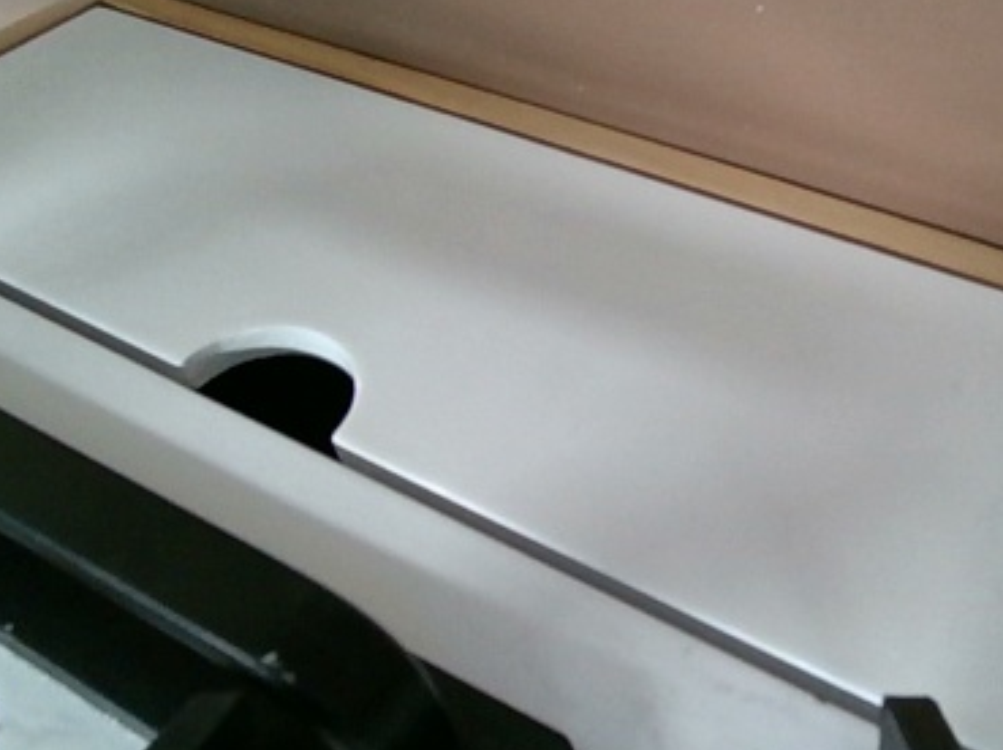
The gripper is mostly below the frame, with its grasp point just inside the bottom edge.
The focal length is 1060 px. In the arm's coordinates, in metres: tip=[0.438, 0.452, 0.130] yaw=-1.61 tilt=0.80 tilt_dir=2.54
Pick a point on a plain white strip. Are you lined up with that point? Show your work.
Plain white strip: at (716, 362)
Going straight down, the gripper lands at: (861, 247)
Offset right in the picture ≈ -0.009 m
Offset up in the picture ≈ 0.011 m (measured parallel to the ground, though from here the point appears below the landing spot)
Picture right, in the arm's axes = (cos(yaw), sin(yaw)) = (cos(-1.61), sin(-1.61)) = (-0.039, -0.999)
Picture up, in the arm's axes = (-sin(yaw), cos(yaw)) = (0.999, -0.039)
Move = offset right × picture right + offset up × picture up = -0.009 × (-0.039, -0.999) + 0.011 × (0.999, -0.039) = (0.011, 0.009) m
Target = tip + move = (0.438, 0.452) + (0.011, 0.009) = (0.449, 0.461) m
Distance to move = √(0.011² + 0.009²) = 0.014 m
Lined up (within 0.02 m)? 0.014 < 0.02, so yes
